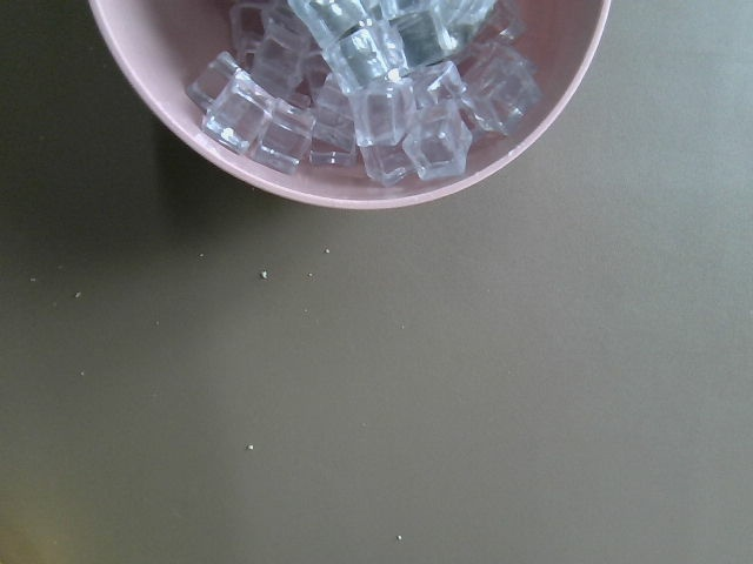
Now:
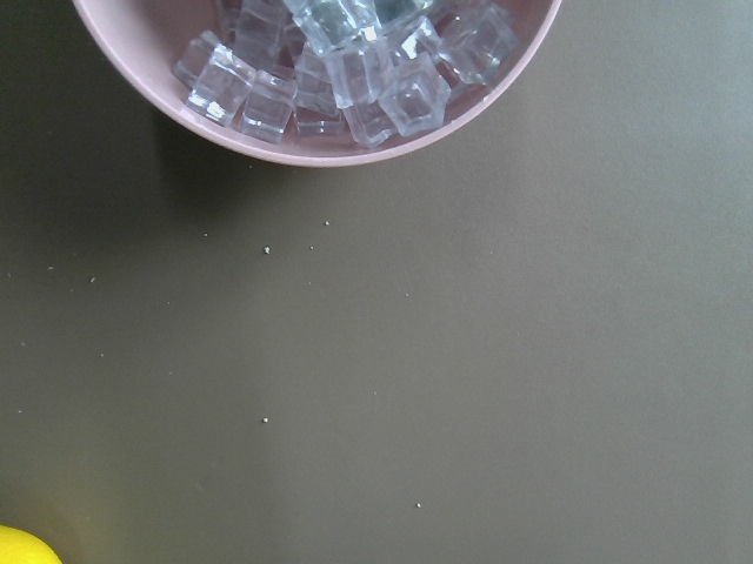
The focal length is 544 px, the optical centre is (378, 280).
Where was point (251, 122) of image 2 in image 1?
[265, 150]
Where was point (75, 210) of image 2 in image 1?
[64, 221]
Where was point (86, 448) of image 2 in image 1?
[59, 469]
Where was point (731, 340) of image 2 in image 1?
[708, 386]
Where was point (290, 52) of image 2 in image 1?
[309, 82]
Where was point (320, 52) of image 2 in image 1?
[347, 91]
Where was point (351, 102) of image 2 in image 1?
[371, 141]
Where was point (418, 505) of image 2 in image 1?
[399, 538]
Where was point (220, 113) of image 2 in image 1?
[235, 140]
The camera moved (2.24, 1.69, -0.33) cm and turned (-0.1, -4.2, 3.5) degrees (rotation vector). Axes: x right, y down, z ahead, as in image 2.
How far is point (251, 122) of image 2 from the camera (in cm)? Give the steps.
Match in image 1: (265, 150)
Lens distortion: small
With the camera's turn undone = (265, 150) rotated by (0.1, 4.2, -3.5) degrees = (298, 157)
Parallax in x = 298 - 251 = 47 px
Pixels from centre = 298 - 378 = -80 px
Depth = (focal length * move right - pixels from centre * move ahead) / parallax = (544 * 2.24 - (-80) * (-0.33)) / 47 = (1218.56 - 26.4) / 47 = 1192.16 / 47 = 25.4 cm
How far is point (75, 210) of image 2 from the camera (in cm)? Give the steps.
Match in image 1: (64, 221)
Lens distortion: small
With the camera's turn undone = (64, 221) rotated by (0.1, 4.2, -3.5) degrees = (112, 240)
Parallax in x = 112 - 75 = 37 px
Pixels from centre = 112 - 378 = -266 px
Depth = (focal length * move right - pixels from centre * move ahead) / parallax = (544 * 2.24 - (-266) * (-0.33)) / 37 = (1218.56 - 87.78) / 37 = 1130.78 / 37 = 30.6 cm
